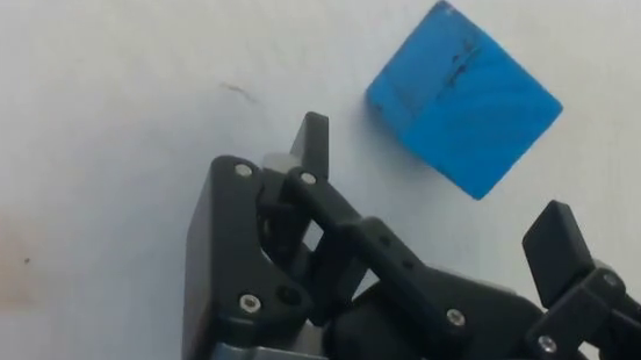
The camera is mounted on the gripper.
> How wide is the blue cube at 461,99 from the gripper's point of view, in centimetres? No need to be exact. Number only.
5
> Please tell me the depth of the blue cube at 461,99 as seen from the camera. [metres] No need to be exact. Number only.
0.26
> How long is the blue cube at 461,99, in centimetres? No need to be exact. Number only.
7
